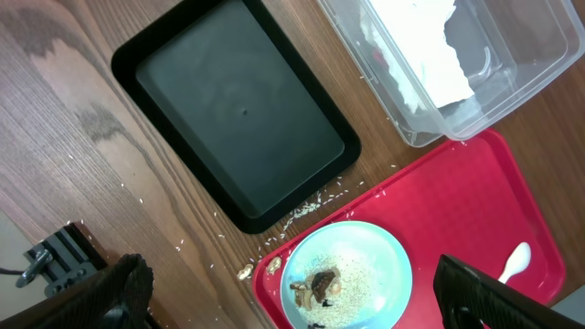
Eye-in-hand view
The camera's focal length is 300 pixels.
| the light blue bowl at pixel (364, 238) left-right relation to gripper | right |
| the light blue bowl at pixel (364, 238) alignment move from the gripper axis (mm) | right 101, down 205 |
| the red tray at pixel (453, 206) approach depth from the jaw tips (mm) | 292 |
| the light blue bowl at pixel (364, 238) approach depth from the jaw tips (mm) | 261 |
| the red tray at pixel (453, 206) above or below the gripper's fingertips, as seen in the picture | above |
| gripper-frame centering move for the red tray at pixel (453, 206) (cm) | right 23.6, down 17.2 |
